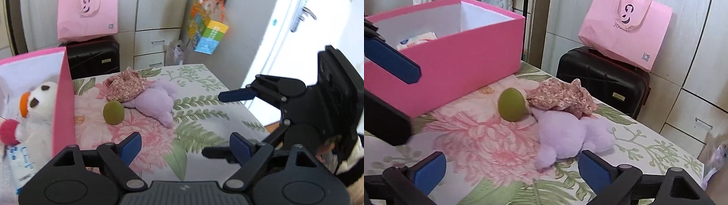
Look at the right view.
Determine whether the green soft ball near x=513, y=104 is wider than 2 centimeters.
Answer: yes
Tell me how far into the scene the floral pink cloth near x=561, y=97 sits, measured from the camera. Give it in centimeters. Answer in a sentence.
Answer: The range from the camera to the floral pink cloth near x=561, y=97 is 31.6 centimeters.
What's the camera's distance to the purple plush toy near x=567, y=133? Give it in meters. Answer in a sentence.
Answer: The camera sees the purple plush toy near x=567, y=133 at a depth of 0.275 meters.
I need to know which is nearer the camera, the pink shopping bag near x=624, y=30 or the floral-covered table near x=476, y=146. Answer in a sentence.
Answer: Between the floral-covered table near x=476, y=146 and the pink shopping bag near x=624, y=30, the nearer to the camera turns out to be the floral-covered table.
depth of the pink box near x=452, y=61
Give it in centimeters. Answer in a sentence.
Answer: The depth of the pink box near x=452, y=61 is 32.1 centimeters.
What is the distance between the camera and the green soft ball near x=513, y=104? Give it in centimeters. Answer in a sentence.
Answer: Seen from the camera, the green soft ball near x=513, y=104 lies at a depth of 32.2 centimeters.
